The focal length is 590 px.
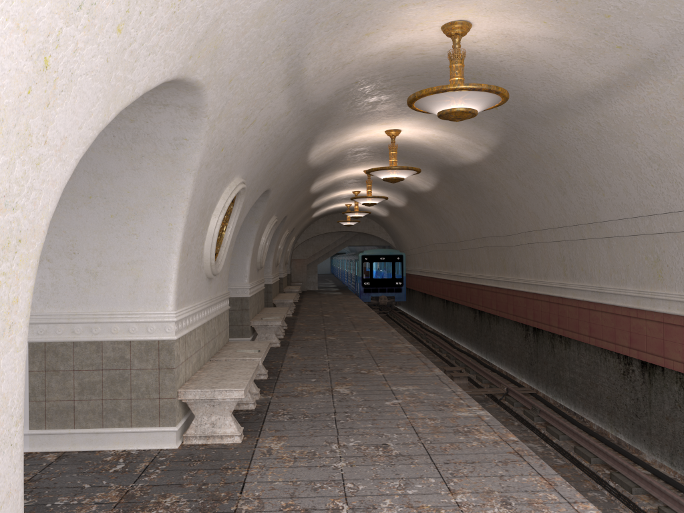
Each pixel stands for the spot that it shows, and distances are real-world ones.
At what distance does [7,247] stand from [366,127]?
840 cm

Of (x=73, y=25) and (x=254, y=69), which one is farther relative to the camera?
(x=254, y=69)

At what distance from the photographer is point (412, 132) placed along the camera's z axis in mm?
10915

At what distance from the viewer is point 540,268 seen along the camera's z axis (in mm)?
11278

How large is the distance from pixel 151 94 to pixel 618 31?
4.12 metres

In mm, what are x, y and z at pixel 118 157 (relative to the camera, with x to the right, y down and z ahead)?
(-1823, -804, 4832)

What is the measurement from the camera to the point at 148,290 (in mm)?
5320

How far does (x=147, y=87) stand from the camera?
10.5 ft

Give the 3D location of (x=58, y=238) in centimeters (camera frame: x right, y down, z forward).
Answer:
(-250, -16, 523)

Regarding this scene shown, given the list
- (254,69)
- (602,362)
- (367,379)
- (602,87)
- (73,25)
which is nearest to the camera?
(73,25)

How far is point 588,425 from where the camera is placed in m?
9.44

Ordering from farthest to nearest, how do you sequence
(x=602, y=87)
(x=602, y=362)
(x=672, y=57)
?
1. (x=602, y=362)
2. (x=602, y=87)
3. (x=672, y=57)

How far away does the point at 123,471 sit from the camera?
4.73 metres

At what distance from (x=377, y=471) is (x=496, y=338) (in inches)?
411

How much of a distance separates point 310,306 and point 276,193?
10.7 metres

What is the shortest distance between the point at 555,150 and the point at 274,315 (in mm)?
6575

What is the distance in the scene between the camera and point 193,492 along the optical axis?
4.29m

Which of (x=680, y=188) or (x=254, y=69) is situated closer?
(x=254, y=69)

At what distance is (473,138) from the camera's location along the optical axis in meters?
10.2

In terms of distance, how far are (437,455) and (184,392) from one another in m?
2.33

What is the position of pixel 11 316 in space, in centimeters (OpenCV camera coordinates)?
(-136, 25, 244)

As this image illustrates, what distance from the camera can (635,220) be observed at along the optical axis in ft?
25.1

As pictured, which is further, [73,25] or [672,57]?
[672,57]
